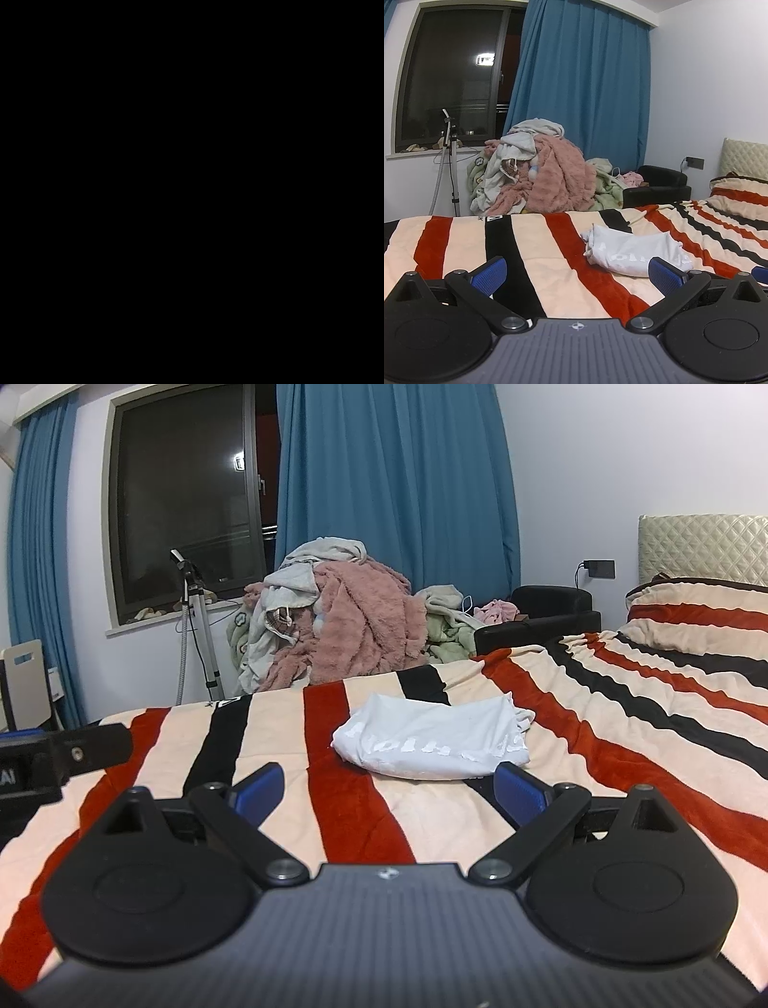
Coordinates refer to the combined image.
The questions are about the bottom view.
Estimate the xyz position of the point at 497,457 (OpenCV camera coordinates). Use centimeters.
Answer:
(65.4, -133.8, 180.1)

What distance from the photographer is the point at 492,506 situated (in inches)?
74.22

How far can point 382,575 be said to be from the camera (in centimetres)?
142.5

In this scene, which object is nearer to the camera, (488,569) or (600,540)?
(600,540)

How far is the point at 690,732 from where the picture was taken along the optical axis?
39.1cm

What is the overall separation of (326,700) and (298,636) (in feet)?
2.266

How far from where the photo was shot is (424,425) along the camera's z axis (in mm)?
1646

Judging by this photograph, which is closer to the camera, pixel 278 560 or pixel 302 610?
pixel 302 610

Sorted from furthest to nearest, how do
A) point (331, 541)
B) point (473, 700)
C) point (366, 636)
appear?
point (331, 541) > point (366, 636) > point (473, 700)

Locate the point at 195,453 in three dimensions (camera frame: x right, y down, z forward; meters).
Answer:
(-1.090, -1.255, 1.486)

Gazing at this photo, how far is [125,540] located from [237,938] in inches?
85.74

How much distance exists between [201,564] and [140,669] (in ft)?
2.152

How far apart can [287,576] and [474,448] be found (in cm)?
138.3

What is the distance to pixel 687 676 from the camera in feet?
1.984

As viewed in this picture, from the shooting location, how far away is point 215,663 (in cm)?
150.2

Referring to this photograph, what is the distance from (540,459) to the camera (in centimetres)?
156.8

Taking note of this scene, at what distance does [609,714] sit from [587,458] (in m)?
1.444

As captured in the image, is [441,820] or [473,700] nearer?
[441,820]

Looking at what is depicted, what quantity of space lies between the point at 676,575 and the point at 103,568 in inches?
102.34

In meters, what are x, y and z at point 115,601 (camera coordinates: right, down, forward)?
(-1.497, -0.409, 1.492)

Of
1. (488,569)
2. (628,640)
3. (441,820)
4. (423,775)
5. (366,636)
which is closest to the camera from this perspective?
(441,820)

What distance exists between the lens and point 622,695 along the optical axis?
57.6 centimetres

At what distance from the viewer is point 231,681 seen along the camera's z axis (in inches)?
61.79
